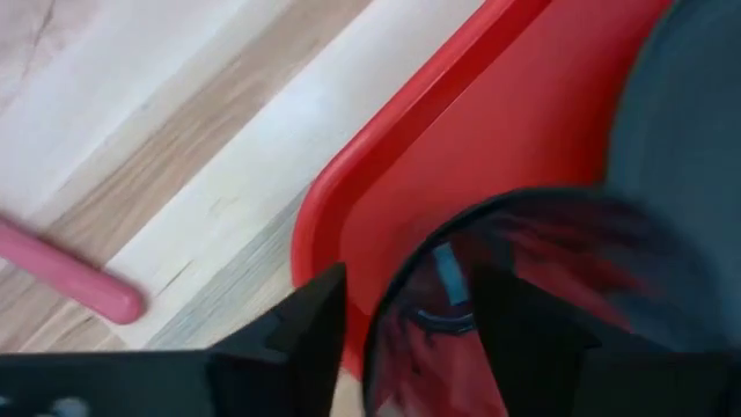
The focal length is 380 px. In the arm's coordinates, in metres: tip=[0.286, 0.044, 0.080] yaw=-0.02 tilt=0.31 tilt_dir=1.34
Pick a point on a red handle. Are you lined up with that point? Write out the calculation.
Red handle: at (86, 284)
Spot straight below the gripper: (382, 241)
Offset right in the image ~ -0.152 m
Offset up in the image ~ -0.021 m
Image right, in the arm's axes = (cos(yaw), sin(yaw)) = (cos(-0.02), sin(-0.02)) = (1.000, -0.020)
Image up, in the arm's axes = (-sin(yaw), cos(yaw)) = (0.020, 1.000)
Move = offset right * image right + offset up * image up = -0.152 * (1.000, -0.020) + (-0.021) * (0.020, 1.000) = (-0.152, -0.018) m
Goal = tip + move = (0.286, 0.044) + (-0.152, -0.018) = (0.134, 0.026) m
Length of the move = sqrt((-0.152)**2 + (-0.018)**2) = 0.153 m
Lined up (within 0.02 m)? 0.153 >= 0.02, so no
